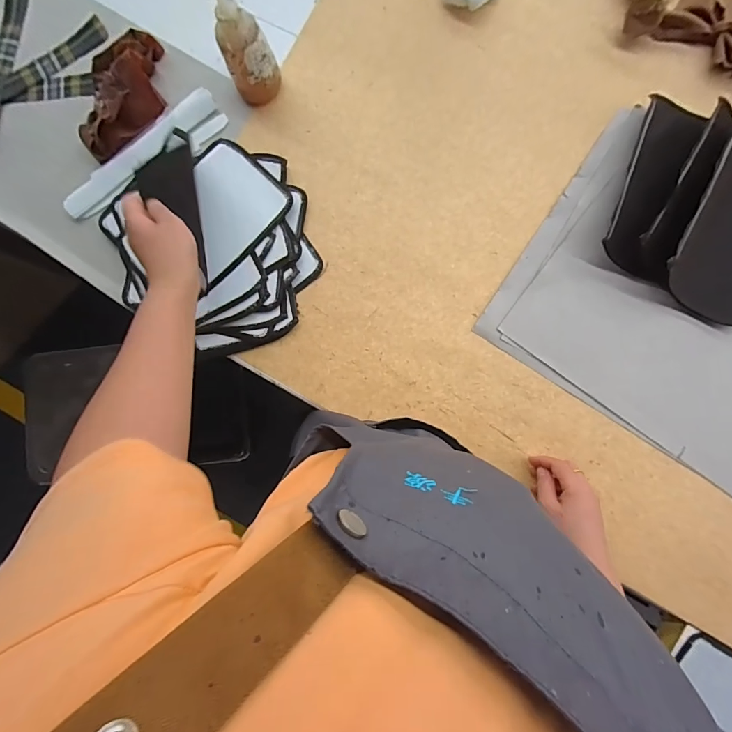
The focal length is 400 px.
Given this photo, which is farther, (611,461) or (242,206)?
(242,206)

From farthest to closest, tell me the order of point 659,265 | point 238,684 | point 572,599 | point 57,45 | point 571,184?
point 57,45 → point 571,184 → point 659,265 → point 572,599 → point 238,684

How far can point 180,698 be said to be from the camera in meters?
0.106

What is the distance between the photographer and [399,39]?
21.90 inches

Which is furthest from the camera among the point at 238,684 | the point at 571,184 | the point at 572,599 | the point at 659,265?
the point at 571,184

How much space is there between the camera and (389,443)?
268 millimetres

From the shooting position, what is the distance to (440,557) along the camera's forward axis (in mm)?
170

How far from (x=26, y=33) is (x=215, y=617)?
0.880 meters

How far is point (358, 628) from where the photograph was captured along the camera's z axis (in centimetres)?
14.4

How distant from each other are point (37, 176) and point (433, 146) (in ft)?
1.859

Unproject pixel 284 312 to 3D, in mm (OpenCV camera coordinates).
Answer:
(-110, -72, 533)

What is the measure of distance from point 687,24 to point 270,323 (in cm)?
65.3

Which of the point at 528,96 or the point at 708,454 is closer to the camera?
the point at 708,454

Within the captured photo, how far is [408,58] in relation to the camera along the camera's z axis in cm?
55.4

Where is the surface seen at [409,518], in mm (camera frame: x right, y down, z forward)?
(21, 73, 190)

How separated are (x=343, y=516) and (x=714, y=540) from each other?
1.790 ft

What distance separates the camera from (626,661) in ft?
0.595

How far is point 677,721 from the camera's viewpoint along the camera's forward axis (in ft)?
0.562

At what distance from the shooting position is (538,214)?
52.8 cm

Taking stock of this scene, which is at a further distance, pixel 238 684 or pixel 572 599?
pixel 572 599

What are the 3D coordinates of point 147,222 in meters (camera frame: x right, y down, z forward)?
(-0.212, -0.139, 0.385)

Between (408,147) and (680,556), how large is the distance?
2.056 feet

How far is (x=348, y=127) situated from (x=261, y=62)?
0.434 ft
